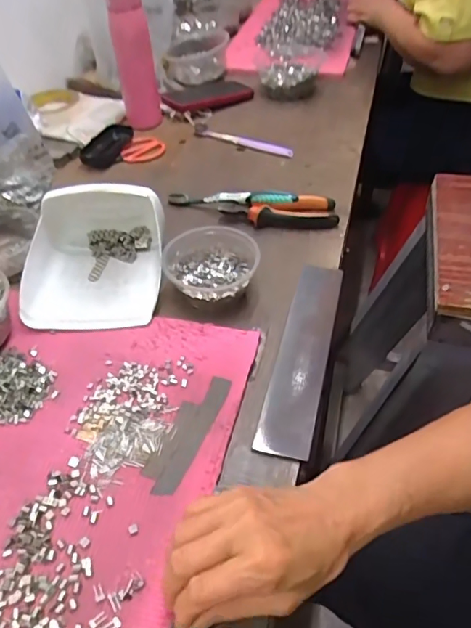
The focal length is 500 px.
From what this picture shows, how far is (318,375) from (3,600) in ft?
1.037

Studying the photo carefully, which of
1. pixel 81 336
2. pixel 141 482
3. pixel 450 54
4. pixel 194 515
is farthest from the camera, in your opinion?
pixel 450 54

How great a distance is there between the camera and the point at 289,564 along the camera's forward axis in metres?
0.297

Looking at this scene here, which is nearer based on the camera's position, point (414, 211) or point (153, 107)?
point (153, 107)

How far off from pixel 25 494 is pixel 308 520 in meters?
0.235

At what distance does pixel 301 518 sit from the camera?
32.1 cm

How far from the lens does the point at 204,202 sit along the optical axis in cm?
69.8

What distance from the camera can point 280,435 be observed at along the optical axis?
445 millimetres

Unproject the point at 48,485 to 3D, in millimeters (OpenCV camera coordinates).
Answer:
(-155, 142, 411)

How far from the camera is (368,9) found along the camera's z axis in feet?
3.693

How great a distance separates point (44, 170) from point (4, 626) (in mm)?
558

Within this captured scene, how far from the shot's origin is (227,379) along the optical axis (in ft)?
1.581

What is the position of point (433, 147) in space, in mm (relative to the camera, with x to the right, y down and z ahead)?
(570, -480, 1458)

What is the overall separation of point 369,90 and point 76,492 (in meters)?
0.909

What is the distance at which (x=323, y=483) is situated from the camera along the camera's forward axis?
0.355 m

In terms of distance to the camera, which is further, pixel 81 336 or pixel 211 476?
pixel 81 336

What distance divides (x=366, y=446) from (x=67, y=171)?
0.626 meters

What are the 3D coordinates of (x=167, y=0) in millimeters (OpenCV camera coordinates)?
(-131, -598, 940)

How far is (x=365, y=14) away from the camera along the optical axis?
114.5 cm

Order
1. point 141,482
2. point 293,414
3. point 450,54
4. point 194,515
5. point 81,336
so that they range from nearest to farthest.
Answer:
1. point 194,515
2. point 141,482
3. point 293,414
4. point 81,336
5. point 450,54

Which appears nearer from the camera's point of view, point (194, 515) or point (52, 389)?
point (194, 515)

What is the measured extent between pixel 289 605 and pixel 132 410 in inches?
8.47

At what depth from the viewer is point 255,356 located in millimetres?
507
